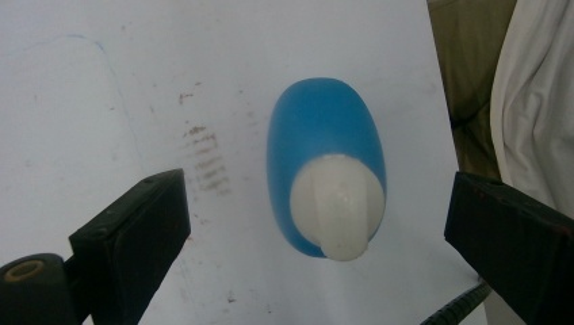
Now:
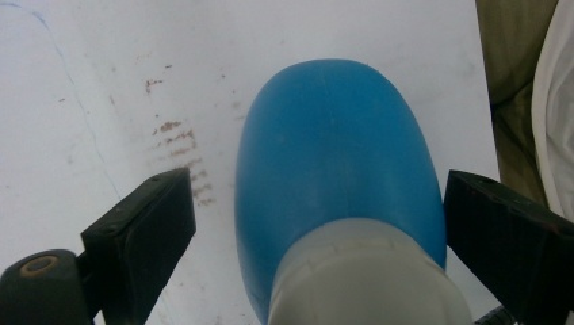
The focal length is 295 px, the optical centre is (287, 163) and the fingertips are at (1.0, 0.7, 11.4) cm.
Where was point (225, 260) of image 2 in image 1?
[238, 242]
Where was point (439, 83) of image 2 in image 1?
[408, 97]
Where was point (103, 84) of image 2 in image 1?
[145, 97]
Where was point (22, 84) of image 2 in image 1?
[81, 96]
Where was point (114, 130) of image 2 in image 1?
[152, 133]
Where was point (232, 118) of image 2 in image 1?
[247, 124]
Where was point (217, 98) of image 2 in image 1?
[235, 108]
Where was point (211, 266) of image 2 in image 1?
[227, 246]
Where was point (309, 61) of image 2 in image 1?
[310, 79]
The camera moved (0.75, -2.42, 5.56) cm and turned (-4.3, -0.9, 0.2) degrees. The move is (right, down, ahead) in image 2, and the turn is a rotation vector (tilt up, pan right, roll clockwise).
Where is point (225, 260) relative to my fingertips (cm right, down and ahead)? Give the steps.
Same point in image 1: (238, 242)
Lens distortion: small
Corrected for the turn = (238, 242) rotated by (4.3, 0.9, -0.2) degrees = (244, 219)
Parallax in y = 219 - 260 = -41 px
Pixels from centre = 219 - 163 = 56 px
Depth = (focal length * move down - pixels from centre * move ahead) / parallax = (295 * (-2.42) - 56 * 5.56) / (-41) = (-713.9 - 311.36) / (-41) = -1025.26 / (-41) = 25.0 cm
Right of the camera = (x - centre x) * depth / focal length = (225 - 287) * 25.0 / 295 = -5.3 cm
Down from the camera = (y - centre y) * depth / focal length = (260 - 163) * 25.0 / 295 = 8.2 cm
Offset = (right, down, depth) - fingertips = (-5.3, 8.2, 25.0) - (1.0, 0.7, 11.4) = (-6.3, 7.5, 13.6) cm
Between the fingers? no
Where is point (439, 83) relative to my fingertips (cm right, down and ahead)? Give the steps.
Same point in image 1: (408, 97)
Lens distortion: small
Corrected for the turn = (408, 97) rotated by (4.3, 0.9, -0.2) degrees = (416, 72)
Parallax in x = 416 - 439 = -23 px
Pixels from centre = 416 - 287 = 129 px
Depth = (focal length * move right - pixels from centre * move ahead) / parallax = (295 * 0.75 - 129 * 5.56) / (-23) = (221.25 - 717.24) / (-23) = -495.99 / (-23) = 21.6 cm
Right of the camera = (x - centre x) * depth / focal length = (439 - 287) * 21.6 / 295 = 11.1 cm
Down from the camera = (y - centre y) * depth / focal length = (83 - 163) * 21.6 / 295 = -5.9 cm
Offset = (right, down, depth) - fingertips = (11.1, -5.9, 21.6) - (1.0, 0.7, 11.4) = (10.1, -6.6, 10.2) cm
Between the fingers? no
